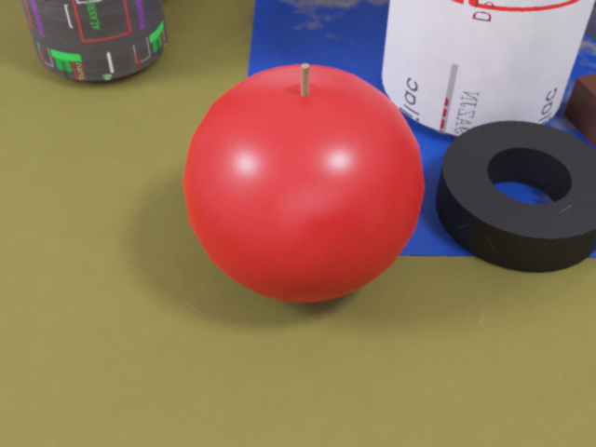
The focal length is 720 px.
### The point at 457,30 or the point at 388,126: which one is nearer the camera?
The point at 388,126

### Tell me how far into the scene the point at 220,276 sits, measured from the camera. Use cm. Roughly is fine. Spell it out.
Twenty-seven centimetres

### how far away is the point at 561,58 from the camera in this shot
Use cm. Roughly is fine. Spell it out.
Twenty-nine centimetres

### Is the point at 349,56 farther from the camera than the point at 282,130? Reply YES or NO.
YES

